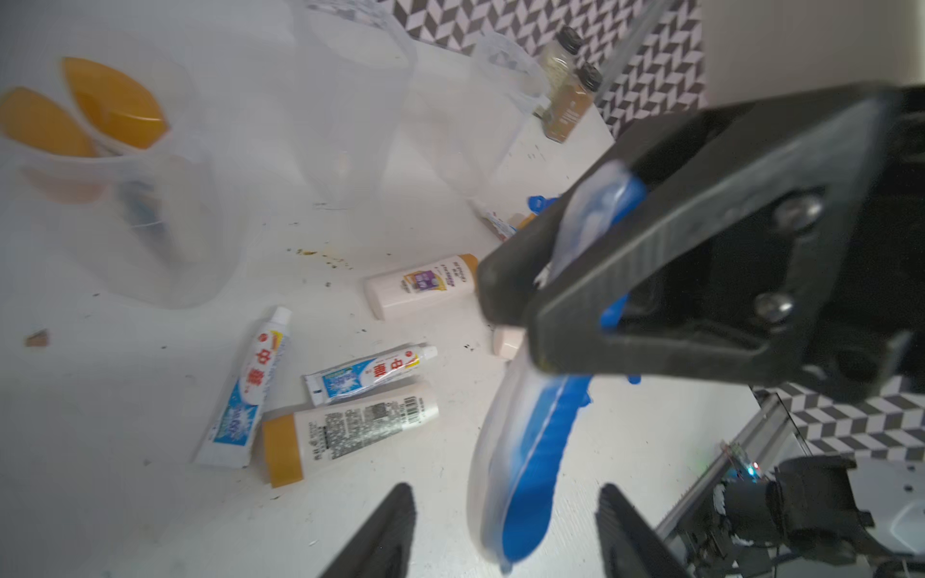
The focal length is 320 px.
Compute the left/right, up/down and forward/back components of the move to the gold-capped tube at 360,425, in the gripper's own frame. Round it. Move 10 cm to the left, 9 cm down and 12 cm forward.
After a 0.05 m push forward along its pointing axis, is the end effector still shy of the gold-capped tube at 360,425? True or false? True.
